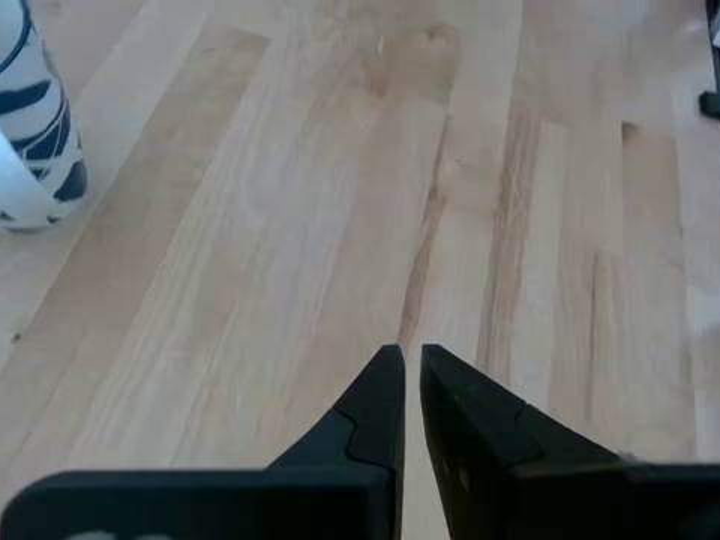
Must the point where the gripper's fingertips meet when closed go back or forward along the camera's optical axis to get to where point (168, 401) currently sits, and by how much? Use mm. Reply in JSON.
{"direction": "forward", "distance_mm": 136}

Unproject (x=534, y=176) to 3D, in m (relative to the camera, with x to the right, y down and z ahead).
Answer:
(0.127, -0.068, 0.352)

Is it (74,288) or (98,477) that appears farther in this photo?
(74,288)

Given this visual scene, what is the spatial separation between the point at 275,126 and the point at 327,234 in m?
0.09

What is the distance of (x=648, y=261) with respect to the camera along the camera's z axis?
1.107ft

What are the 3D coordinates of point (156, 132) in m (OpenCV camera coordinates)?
(-0.131, -0.088, 0.312)

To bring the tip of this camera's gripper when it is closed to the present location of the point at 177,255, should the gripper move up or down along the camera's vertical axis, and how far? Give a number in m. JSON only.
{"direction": "up", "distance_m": 0.028}

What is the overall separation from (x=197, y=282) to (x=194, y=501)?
0.827ft

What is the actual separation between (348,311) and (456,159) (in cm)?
14.2

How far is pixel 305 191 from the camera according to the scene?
313 millimetres

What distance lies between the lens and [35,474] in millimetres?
221

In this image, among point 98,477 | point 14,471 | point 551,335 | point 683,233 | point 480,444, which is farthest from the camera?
point 683,233

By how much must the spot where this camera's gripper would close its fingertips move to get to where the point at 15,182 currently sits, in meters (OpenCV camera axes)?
(-0.146, -0.055, 0.081)

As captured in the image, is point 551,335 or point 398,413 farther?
point 551,335

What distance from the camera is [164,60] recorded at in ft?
1.11

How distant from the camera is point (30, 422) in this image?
230 mm

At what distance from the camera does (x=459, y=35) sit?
40.6 centimetres

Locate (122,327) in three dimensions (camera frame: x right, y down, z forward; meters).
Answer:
(-0.126, 0.031, 0.256)

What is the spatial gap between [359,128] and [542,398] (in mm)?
214

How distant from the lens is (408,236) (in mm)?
312

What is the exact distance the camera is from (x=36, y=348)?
0.24 m

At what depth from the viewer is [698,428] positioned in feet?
0.95

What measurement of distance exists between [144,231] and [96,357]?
0.08 metres

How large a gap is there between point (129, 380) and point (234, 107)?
0.625 feet

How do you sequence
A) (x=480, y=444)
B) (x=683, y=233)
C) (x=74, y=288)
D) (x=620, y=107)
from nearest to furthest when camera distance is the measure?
1. (x=480, y=444)
2. (x=74, y=288)
3. (x=683, y=233)
4. (x=620, y=107)

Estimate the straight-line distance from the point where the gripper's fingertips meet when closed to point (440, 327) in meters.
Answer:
0.18
